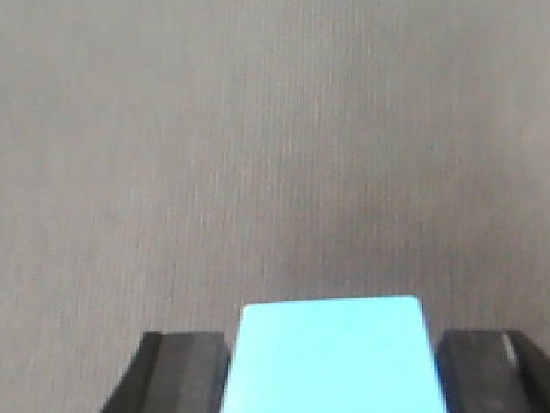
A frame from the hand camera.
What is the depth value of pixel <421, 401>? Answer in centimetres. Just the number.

8.9

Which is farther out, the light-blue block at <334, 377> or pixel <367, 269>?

pixel <367, 269>

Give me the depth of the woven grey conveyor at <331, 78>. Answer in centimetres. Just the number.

31.0

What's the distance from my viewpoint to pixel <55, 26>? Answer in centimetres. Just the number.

33.2

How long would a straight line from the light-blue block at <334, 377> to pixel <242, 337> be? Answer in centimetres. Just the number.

1.7

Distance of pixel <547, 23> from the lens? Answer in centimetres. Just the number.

30.7

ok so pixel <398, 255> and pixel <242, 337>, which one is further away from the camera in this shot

pixel <398, 255>

